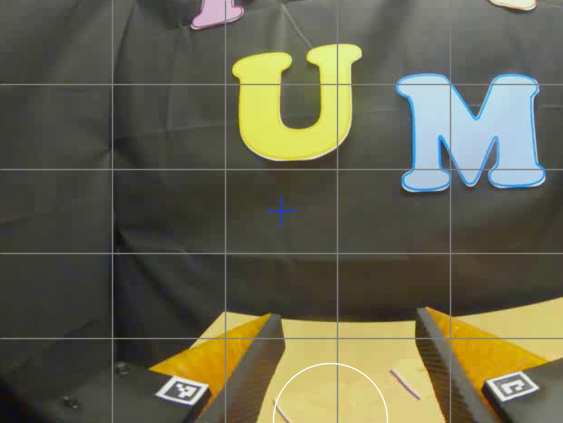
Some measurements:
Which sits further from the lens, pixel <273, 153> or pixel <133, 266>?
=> pixel <133, 266>
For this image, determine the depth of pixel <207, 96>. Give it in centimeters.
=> 86.3 centimetres
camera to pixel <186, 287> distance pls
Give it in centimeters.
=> 89.8 centimetres
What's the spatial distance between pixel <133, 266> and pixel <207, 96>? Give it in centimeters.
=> 71.4 centimetres
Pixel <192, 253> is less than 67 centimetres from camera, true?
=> no
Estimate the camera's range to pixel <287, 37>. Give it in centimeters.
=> 79.8 centimetres
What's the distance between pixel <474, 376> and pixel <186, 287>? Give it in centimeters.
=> 93.7 centimetres
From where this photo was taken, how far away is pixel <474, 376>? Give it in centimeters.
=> 6.6 centimetres
